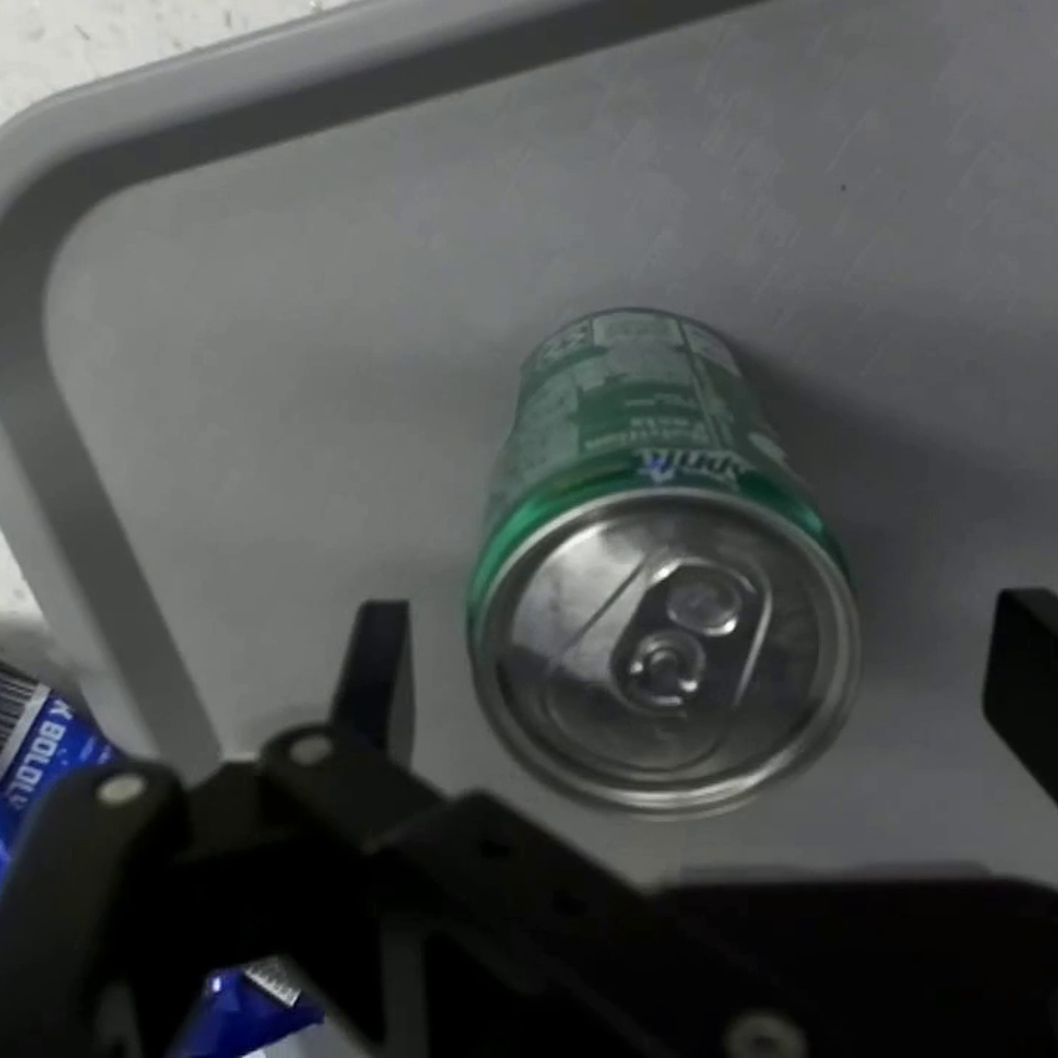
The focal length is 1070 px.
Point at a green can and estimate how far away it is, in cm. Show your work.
Position in the image: (661, 600)
Endpoints: (472, 662), (801, 482)
Size in the image = √((801 - 472)² + (662 - 482)²) = 375 px
True size ≈ 5.2 cm
Depth = focal length · true size / size in the image = 1070 · 5.2 / 375 = 14.8 cm
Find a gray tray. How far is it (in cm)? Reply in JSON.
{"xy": [1041, 222], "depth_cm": 22.3}
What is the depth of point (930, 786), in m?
0.28
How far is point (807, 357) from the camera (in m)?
0.24
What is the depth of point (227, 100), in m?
0.21
